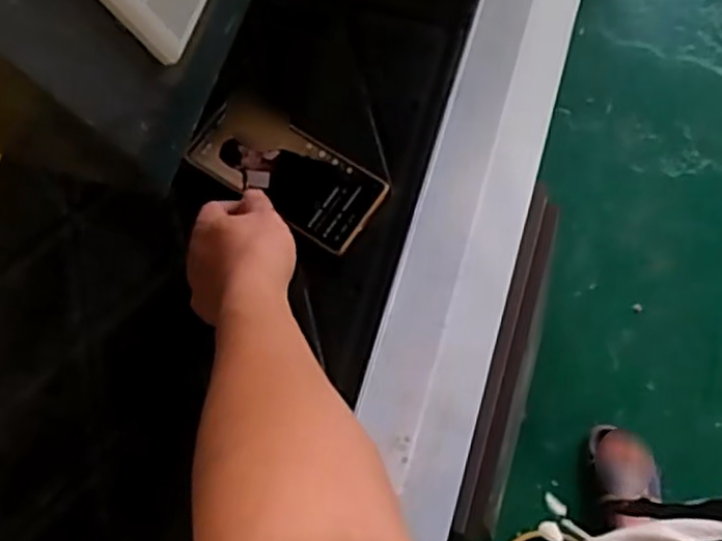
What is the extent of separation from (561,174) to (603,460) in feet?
1.858

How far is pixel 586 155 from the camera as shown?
4.992 feet

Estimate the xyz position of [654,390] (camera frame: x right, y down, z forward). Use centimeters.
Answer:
(55.4, 22.7, 138.2)

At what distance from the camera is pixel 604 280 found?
1454 millimetres

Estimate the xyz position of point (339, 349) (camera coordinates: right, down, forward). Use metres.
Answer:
(-0.017, 0.063, 0.581)

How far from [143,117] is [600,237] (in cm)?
131.4

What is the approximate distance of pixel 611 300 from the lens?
144.3cm

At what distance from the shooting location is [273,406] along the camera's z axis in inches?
12.70

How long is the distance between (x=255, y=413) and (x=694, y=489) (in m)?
1.232

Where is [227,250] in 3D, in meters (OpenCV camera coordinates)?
(-0.091, -0.014, 0.504)

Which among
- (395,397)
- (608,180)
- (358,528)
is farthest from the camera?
(608,180)

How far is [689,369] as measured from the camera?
1.402 meters

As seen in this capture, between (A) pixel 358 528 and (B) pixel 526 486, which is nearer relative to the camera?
(A) pixel 358 528

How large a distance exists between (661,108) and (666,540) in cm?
135.9

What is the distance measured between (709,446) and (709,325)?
237mm

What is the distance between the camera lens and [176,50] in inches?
11.03

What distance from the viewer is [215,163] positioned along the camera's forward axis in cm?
61.8

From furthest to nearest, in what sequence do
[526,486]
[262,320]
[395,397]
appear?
[526,486]
[395,397]
[262,320]

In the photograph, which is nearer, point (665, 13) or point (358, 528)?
point (358, 528)

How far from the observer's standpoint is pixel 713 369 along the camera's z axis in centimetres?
139.9

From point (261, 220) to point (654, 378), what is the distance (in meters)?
1.099

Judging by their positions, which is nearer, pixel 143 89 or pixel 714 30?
pixel 143 89

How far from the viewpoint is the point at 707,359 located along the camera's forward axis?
141.0cm
